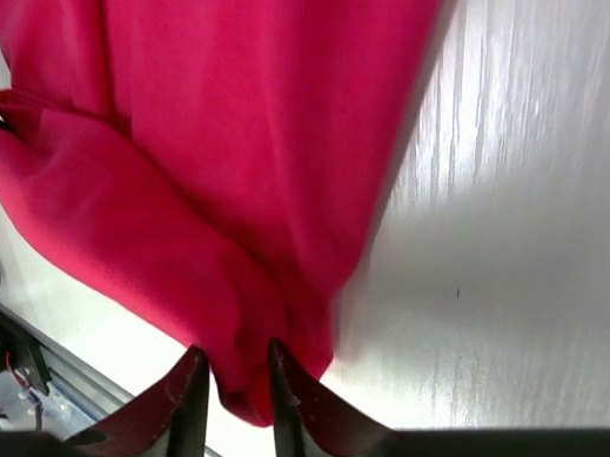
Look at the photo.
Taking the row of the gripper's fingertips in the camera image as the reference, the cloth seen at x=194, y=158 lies above it.
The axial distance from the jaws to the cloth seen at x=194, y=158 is 5.6cm.
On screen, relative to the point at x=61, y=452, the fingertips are higher.
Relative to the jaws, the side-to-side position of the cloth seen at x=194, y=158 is 1.5cm to the left.
